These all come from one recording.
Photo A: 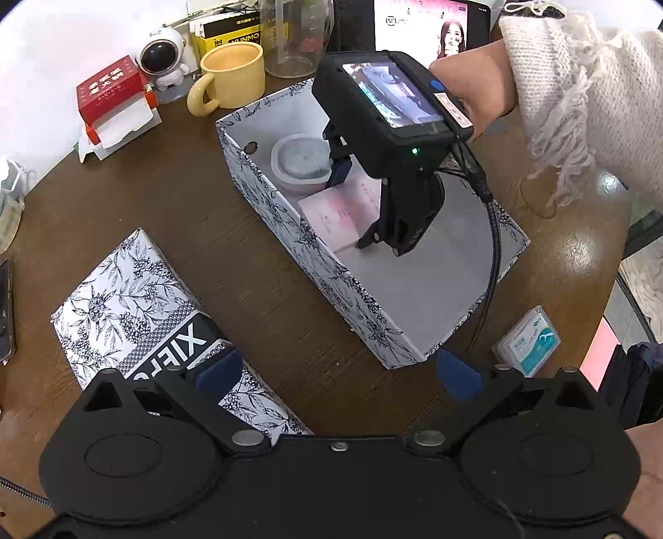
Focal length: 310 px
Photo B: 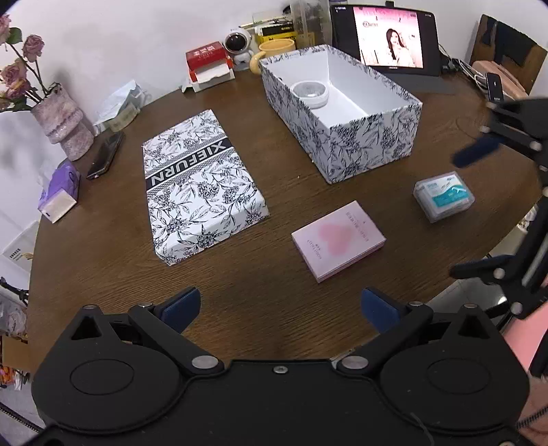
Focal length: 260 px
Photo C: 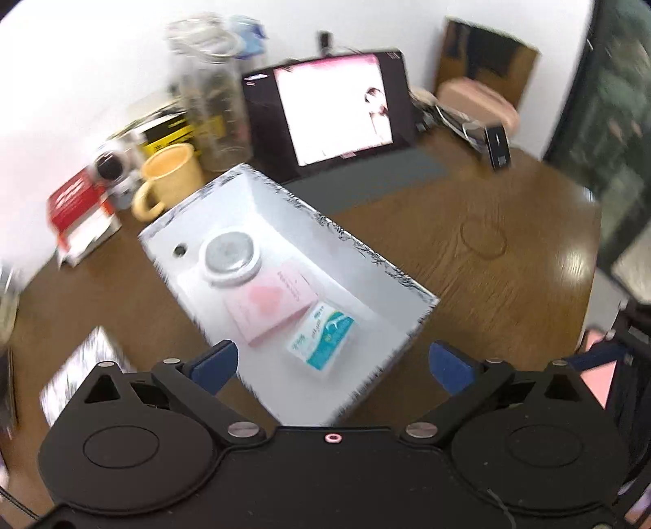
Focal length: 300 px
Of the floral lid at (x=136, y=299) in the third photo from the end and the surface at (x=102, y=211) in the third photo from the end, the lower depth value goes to the floral lid at (x=136, y=299) in the third photo from the end.
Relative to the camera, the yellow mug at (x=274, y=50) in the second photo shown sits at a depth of 514mm.
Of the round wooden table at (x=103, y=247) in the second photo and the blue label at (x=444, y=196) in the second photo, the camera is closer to the blue label.
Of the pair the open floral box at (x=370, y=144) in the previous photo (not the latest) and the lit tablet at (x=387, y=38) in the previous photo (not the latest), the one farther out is the lit tablet.
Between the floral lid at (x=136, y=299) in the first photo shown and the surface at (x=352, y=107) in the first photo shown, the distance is 249mm.
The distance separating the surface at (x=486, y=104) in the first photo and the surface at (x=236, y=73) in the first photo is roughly 324mm.
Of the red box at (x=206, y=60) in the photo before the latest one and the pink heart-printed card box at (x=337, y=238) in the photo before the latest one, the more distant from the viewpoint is the red box.
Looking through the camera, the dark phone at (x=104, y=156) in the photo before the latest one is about 504mm away.
